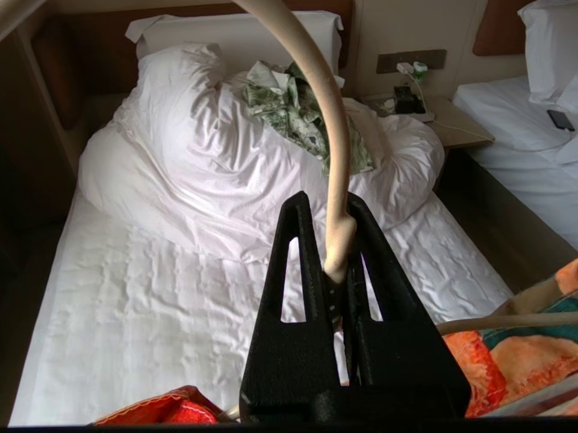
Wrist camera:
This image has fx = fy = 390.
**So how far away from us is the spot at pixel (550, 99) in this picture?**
around 5.7 ft

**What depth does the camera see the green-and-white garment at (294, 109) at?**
around 3.3 ft

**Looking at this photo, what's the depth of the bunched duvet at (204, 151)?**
around 3.1 ft

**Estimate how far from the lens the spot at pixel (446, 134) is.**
around 6.0 ft

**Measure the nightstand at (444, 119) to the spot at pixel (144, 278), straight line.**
around 5.2 ft

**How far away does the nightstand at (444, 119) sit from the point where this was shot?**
around 6.3 ft

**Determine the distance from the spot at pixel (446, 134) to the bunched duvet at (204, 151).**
around 4.3 ft

